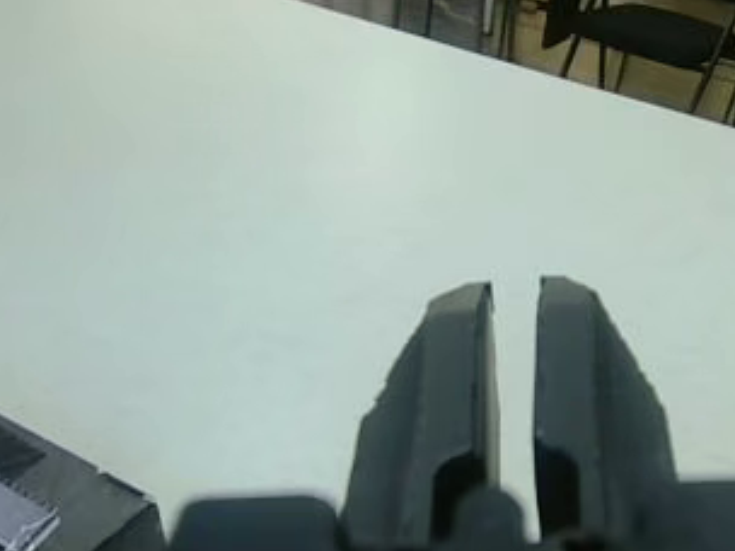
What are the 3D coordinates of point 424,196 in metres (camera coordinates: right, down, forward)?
(0.034, -0.046, 0.430)

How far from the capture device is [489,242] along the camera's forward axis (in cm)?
38.7

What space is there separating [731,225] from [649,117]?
188 mm

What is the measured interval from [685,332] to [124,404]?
9.40 inches

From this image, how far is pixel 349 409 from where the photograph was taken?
27.0cm

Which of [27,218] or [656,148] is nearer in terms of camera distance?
[27,218]

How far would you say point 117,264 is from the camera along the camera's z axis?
1.150 ft

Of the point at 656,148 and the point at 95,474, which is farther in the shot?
the point at 656,148

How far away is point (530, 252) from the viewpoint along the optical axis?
0.378m

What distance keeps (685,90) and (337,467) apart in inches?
103.49

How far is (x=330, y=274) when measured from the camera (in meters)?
0.352

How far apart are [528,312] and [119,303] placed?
175 mm

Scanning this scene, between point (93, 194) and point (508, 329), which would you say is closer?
point (508, 329)

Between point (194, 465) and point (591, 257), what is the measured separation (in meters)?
0.232

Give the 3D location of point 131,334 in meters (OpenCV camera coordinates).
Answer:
(-0.091, 0.024, 0.306)

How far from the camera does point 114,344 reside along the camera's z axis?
0.986 ft

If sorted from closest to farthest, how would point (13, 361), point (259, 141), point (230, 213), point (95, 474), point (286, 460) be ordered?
point (95, 474)
point (286, 460)
point (13, 361)
point (230, 213)
point (259, 141)

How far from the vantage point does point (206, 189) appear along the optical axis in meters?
0.420

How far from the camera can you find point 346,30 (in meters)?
0.721

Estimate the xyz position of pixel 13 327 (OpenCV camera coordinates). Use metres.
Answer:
(-0.134, 0.021, 0.308)

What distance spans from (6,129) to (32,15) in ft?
0.838

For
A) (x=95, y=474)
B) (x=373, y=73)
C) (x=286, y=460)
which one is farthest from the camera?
(x=373, y=73)

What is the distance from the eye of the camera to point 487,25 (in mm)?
3056
